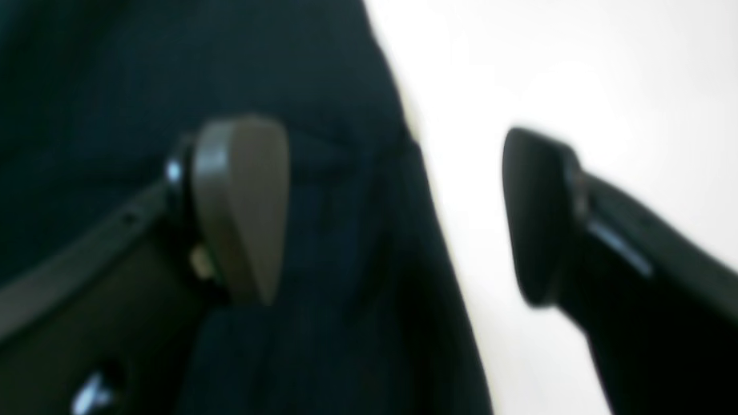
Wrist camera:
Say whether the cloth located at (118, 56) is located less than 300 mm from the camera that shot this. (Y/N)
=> Y
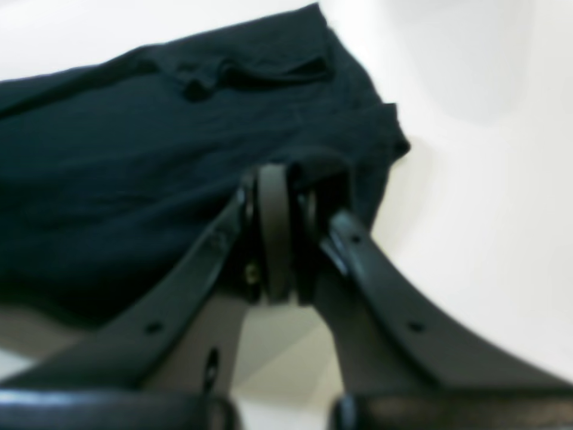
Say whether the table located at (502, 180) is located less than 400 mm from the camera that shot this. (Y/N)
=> Y
